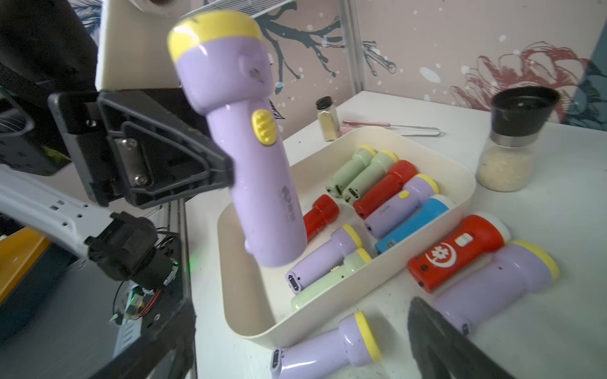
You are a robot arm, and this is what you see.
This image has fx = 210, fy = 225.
**Question:** In the camera image, the lilac flashlight seen at (218, 51) is present on which side of the red flashlight seen at (481, 234): right or left?
**Answer:** left

**Question:** Suppose the camera were aimed squarely at the lilac flashlight seen at (218, 51). Which way, left or right, should it pan to center the red flashlight seen at (481, 234)?
**Answer:** right

**Question:** If the camera may only move in a straight line, which of the lilac flashlight seen at (218, 51) or the red flashlight seen at (481, 234) is the longer trip to bump?
**Answer:** the red flashlight

